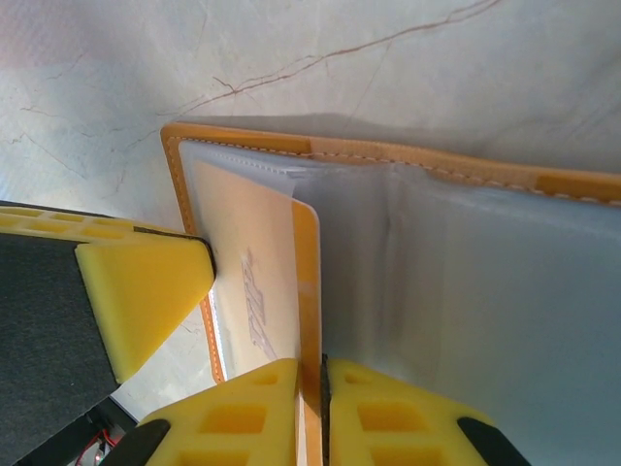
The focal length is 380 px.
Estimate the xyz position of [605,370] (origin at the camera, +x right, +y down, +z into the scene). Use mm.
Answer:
(49, 22, 61)

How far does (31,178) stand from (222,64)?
192mm

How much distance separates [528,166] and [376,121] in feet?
0.090

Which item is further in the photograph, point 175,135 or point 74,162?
point 74,162

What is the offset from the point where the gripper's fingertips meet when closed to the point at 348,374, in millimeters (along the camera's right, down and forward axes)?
(8, -6, -13)

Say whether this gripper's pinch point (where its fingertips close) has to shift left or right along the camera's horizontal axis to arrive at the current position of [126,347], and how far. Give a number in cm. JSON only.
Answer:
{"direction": "left", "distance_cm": 4.4}

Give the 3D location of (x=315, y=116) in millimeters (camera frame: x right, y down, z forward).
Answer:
(2, -25, 81)

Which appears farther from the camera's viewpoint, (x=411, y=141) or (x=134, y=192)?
(x=134, y=192)

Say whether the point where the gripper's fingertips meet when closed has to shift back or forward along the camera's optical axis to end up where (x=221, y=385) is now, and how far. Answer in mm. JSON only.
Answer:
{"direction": "back", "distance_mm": 18}

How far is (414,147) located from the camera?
0.070m

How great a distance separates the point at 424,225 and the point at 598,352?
34mm

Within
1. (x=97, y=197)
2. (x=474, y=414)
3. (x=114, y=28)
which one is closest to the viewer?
(x=474, y=414)

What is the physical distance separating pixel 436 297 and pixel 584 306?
25mm

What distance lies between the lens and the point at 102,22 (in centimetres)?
11.5

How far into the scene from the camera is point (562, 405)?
0.224 ft

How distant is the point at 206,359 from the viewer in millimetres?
172

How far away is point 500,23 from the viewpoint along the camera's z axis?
5.5cm

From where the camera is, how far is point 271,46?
0.265ft

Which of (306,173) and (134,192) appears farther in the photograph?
(134,192)

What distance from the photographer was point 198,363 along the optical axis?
18.1cm

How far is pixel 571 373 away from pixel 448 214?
34 mm

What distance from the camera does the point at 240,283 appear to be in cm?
11.5

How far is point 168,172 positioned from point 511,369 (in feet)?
0.365

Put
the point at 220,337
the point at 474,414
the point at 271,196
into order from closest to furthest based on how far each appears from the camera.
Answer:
1. the point at 474,414
2. the point at 271,196
3. the point at 220,337

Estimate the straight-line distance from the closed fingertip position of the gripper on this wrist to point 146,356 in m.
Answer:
0.042

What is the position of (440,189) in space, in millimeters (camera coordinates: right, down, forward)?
(24, -8, 69)

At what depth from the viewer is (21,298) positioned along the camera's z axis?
0.258ft
